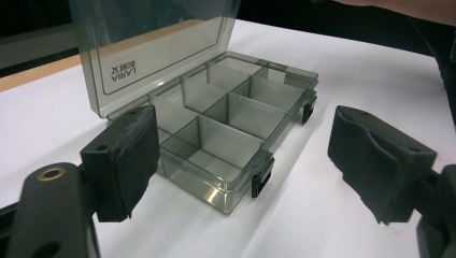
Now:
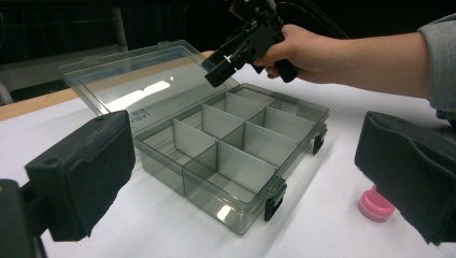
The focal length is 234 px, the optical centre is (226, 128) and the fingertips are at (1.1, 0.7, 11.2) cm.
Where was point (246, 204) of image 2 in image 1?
[230, 183]
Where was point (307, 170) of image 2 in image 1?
[296, 141]
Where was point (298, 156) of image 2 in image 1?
[286, 127]
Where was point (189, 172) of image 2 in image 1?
[169, 153]
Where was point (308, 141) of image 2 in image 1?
[296, 110]
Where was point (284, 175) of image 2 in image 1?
[271, 148]
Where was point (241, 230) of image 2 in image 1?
[227, 209]
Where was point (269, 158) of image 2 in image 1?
[255, 130]
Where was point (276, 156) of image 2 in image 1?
[263, 128]
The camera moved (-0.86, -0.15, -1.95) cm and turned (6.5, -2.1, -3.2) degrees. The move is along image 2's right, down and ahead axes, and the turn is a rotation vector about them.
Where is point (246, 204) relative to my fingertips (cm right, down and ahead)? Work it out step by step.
Match in image 1: (230, 183)
Lens distortion: small
Without the rotation = (230, 183) rotated by (-6.5, 2.1, 3.2) degrees = (235, 212)
Parallax in x = 235 - 246 = -11 px
Pixels from centre = 235 - 226 = 9 px
Depth = (focal length * move right - pixels from centre * move ahead) / parallax = (234 * (-0.86) - 9 * (-1.95)) / (-11) = (-201.24 - (-17.55)) / (-11) = -183.69 / (-11) = 16.7 cm
Right of the camera = (x - centre x) * depth / focal length = (246 - 226) * 16.7 / 234 = 1.4 cm
Down from the camera = (y - centre y) * depth / focal length = (204 - 128) * 16.7 / 234 = 5.4 cm
From the fingertips = (right, down, depth) - fingertips = (1.4, 5.4, 16.7) - (1.1, 0.7, 11.2) = (0.3, 4.7, 5.5) cm
Between the fingers? no
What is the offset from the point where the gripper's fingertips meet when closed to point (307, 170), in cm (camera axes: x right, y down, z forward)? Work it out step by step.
Match in image 1: (296, 141)
Lens distortion: small
Without the rotation = (296, 141) rotated by (-6.5, 2.1, 3.2) degrees = (305, 172)
Parallax in x = 305 - 307 = -2 px, too small to triangulate
Depth ~ 25.6 cm
Right of the camera = (x - centre x) * depth / focal length = (307 - 226) * 25.6 / 234 = 8.9 cm
Down from the camera = (y - centre y) * depth / focal length = (170 - 128) * 25.6 / 234 = 4.6 cm
From the fingertips = (right, down, depth) - fingertips = (8.9, 4.6, 25.6) - (1.1, 0.7, 11.2) = (7.8, 3.9, 14.4) cm
Between the fingers? no
